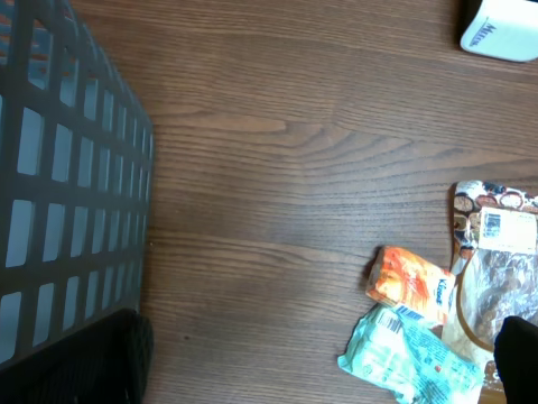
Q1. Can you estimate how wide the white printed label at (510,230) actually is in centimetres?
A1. Best guess: 4.9 cm.

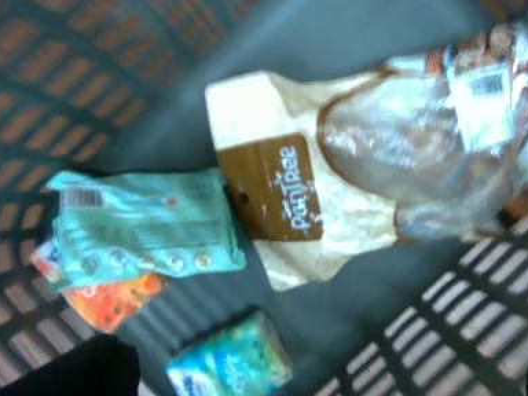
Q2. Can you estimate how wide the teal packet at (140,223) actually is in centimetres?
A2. Best guess: 6.4 cm.

